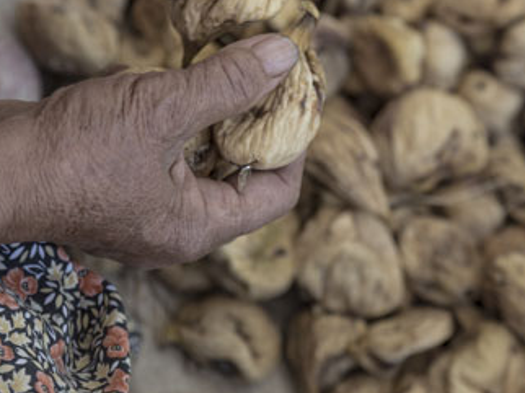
How far is point (427, 41) away from the dried fig located at (279, 111)?
0.222 m

In this photo, does the dried fig located at (279, 111) lie less than 1.3 m from the point the shot was taken from? True or false?
true

I'd like the distance from the camera to point (385, 158).
0.705 m

What's the camera's distance to point (427, 41)?
0.749 m

More than 2 m between the camera and point (388, 274)? True or false?
false

What's the range from the camera to point (20, 163)?
0.500 m

Quick check: how far is point (388, 274) from point (385, 158)?
0.059 m

